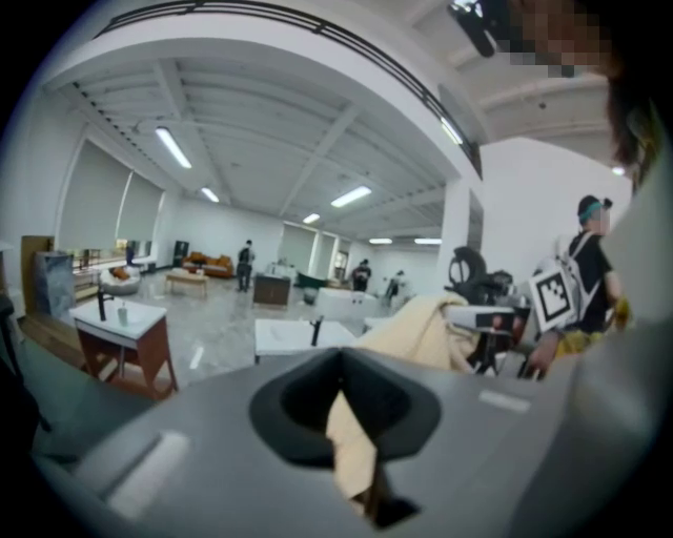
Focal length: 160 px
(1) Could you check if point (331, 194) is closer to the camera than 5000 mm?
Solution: Yep.
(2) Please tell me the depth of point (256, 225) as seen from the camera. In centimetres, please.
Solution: 468.2
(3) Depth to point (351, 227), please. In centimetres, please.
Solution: 484.7
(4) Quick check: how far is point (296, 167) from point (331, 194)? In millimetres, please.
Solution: 1158
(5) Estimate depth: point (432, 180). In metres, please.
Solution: 2.078
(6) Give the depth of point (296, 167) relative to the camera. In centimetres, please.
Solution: 254.2
